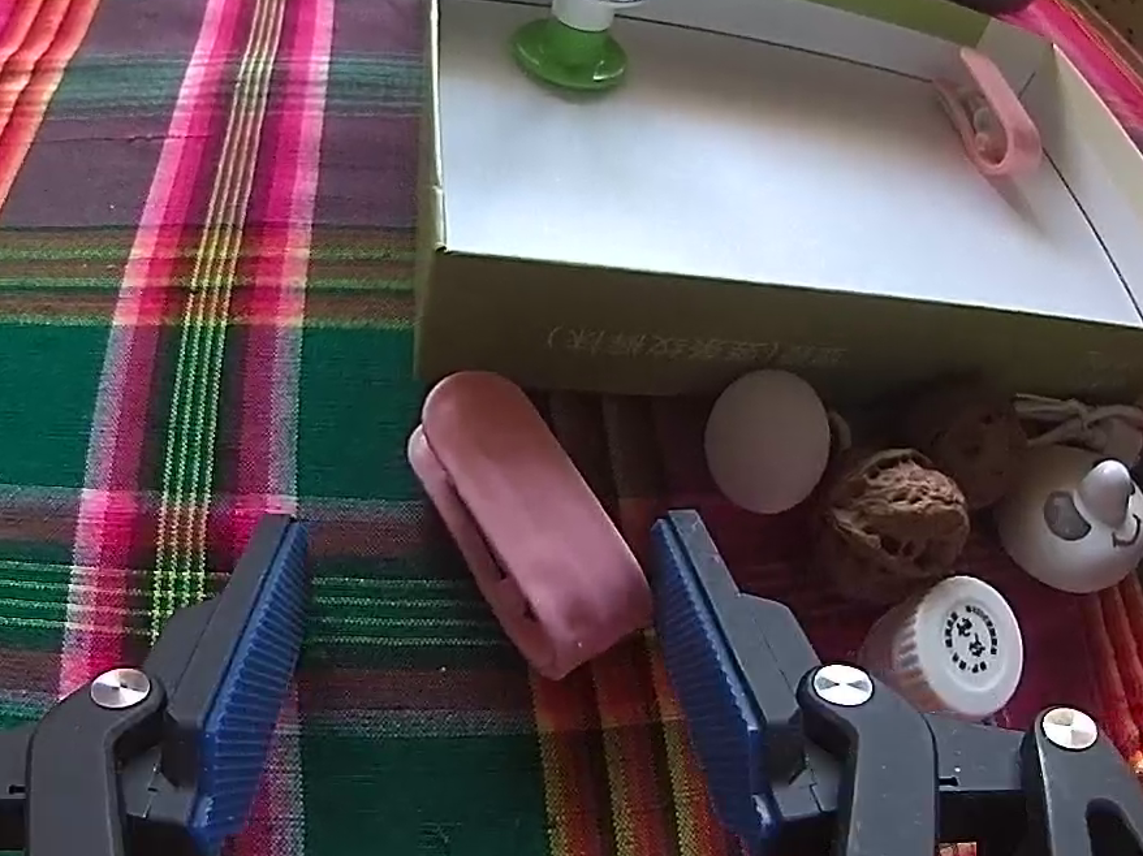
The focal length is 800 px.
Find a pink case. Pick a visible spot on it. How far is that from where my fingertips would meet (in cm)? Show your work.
Where the fingertips would meet: pixel (474, 536), depth: about 13.1 cm
Pink case: pixel (537, 536), depth: about 11.2 cm
Forward = object depth - fingertip depth = 11.2 - 13.1 = -1.9 cm
Right of the fingertips: about 0.9 cm
Down from the fingertips: about -0.5 cm
Straight-line distance = sqrt(forward^2 + right^2 + down^2) = sqrt((-1.9)^2 + 0.9^2 + (-0.5)^2) = 2.2 cm
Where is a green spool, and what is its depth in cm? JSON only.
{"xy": [582, 16], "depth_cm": 19.9}
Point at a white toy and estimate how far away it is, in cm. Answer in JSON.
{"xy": [1077, 517], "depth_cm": 12.9}
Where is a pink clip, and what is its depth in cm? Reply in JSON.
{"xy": [992, 113], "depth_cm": 22.4}
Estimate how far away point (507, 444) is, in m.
0.119
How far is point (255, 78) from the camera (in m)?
0.200
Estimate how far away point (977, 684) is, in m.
0.106
